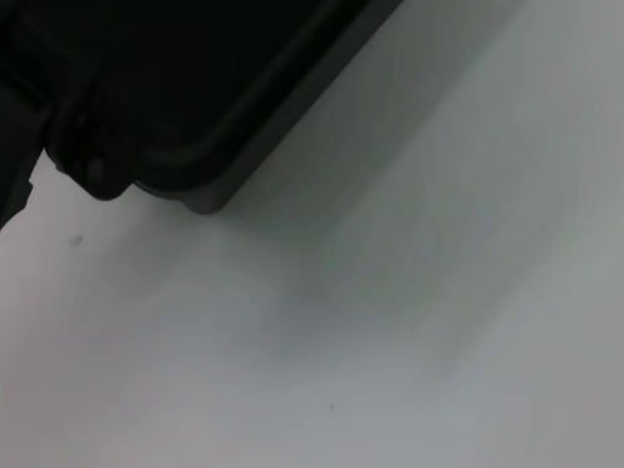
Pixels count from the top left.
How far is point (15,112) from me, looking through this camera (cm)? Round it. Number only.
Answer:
20
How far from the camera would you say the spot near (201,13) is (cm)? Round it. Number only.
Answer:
21
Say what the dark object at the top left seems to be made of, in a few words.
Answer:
Probably black plastic
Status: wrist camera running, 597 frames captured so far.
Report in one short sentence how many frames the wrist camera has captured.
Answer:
The wrist camera has captured 597 frames so far.
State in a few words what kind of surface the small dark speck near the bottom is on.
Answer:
On the pale, plain surface
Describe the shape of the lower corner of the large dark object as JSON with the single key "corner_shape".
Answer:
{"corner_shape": "rounded"}
